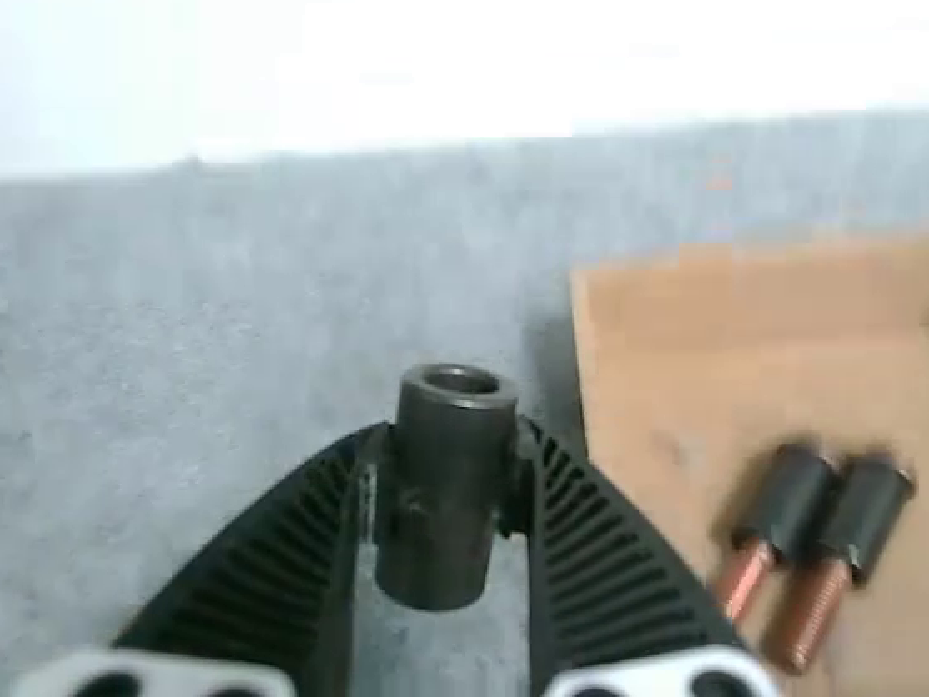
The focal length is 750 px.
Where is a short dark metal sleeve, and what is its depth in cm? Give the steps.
Location: (449, 454)
Edge pixels: (412, 606), (470, 367)
Span in the image = √((470 - 412)² + (606 - 367)²) = 246 px
Real span ≈ 4.0 cm
Distance from the camera = focal length · real span / span in the image = 750 · 4.0 / 246 = 12.2 cm
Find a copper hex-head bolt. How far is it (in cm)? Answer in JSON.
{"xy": [878, 487], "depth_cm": 21.6}
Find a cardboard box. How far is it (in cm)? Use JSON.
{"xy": [726, 351], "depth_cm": 28.4}
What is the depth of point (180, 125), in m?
0.462
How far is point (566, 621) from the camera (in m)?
0.084
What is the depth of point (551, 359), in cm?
29.4
